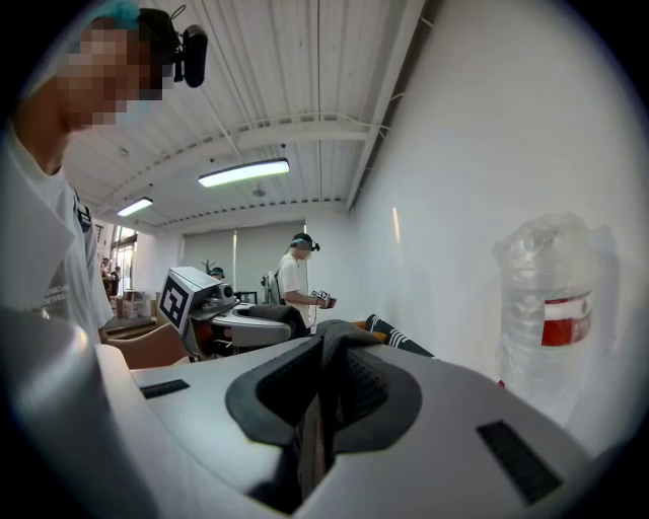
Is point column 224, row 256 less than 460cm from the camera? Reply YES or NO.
YES
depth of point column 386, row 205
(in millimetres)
Its depth is about 1580mm.
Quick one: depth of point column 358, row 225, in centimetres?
283.3cm or so.
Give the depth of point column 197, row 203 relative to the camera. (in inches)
I'd estimate 98.3in.
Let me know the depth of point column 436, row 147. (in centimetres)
Approximately 71.1cm.
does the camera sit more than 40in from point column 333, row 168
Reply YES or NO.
YES
